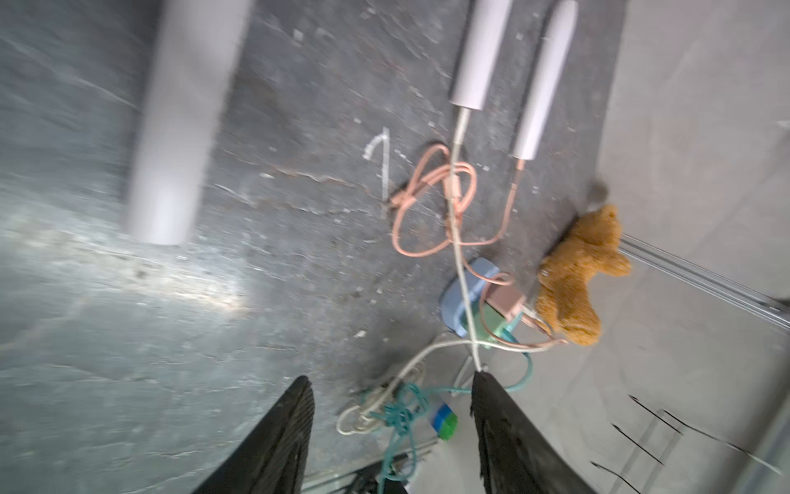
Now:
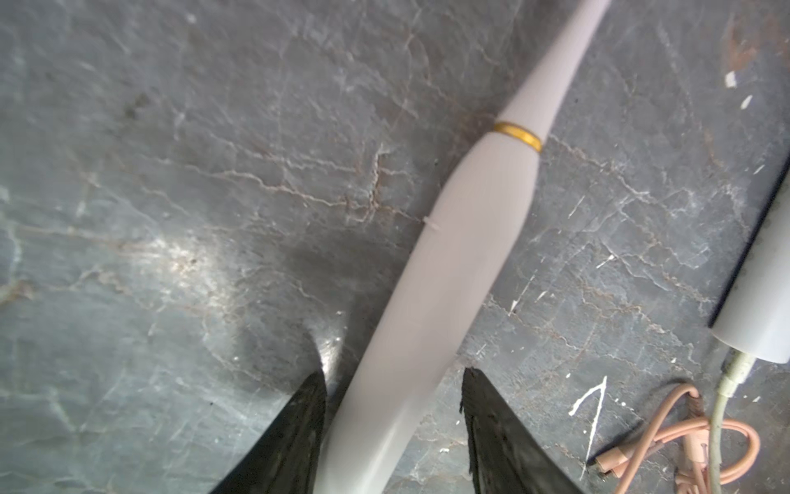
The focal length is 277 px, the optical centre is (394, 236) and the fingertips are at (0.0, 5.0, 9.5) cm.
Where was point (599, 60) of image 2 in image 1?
out of view
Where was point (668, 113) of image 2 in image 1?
out of view
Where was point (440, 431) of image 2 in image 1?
[258, 155]
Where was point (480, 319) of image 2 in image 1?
[266, 40]
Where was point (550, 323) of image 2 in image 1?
[333, 63]
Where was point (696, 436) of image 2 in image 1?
[447, 181]
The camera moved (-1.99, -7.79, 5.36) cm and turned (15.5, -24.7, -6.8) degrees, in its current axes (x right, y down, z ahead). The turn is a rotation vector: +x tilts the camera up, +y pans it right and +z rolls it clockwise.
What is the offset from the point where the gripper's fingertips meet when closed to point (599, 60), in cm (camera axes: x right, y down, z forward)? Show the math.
Match in image 1: out of view, so can't triangulate
Depth by eye ≈ 8.8 cm
Right of the camera ≈ 6.5 cm
Down from the camera ≈ -5.2 cm
Offset = (right, down, depth) - fingertips = (6.5, -5.2, 8.8) - (0.0, 5.0, 9.5) = (6.5, -10.2, -0.7) cm
If I closed now, would that point be between the fingertips? no
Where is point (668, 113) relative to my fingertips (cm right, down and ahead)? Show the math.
Match in image 1: out of view, so can't triangulate
Depth by eye ≈ 10.0 cm
Right of the camera ≈ 10.0 cm
Down from the camera ≈ -4.2 cm
Offset = (right, down, depth) - fingertips = (10.0, -4.2, 10.0) - (0.0, 5.0, 9.5) = (10.0, -9.2, 0.5) cm
If I closed now, would that point be between the fingertips? no
